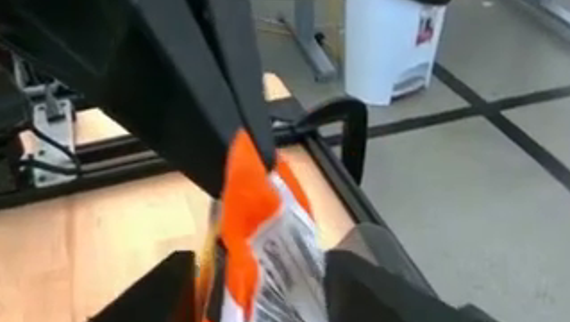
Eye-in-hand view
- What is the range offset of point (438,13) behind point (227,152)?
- About 2.18 m
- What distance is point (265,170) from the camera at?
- About 0.11 m
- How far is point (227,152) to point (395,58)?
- About 2.28 m
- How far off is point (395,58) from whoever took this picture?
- About 2.32 m
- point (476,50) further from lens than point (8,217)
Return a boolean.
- True
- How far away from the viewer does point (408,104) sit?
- About 2.44 m
